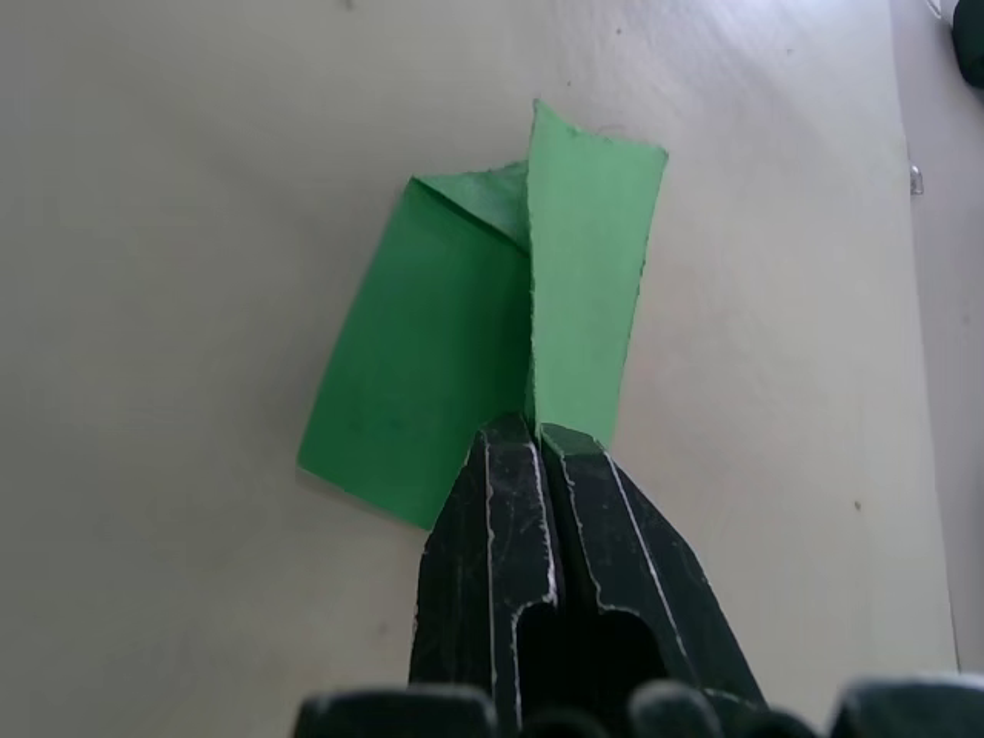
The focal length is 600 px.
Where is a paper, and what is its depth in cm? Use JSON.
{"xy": [428, 362], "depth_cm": 13.0}
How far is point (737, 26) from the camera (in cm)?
28.1
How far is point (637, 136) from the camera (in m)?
0.205
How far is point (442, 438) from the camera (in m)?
0.126
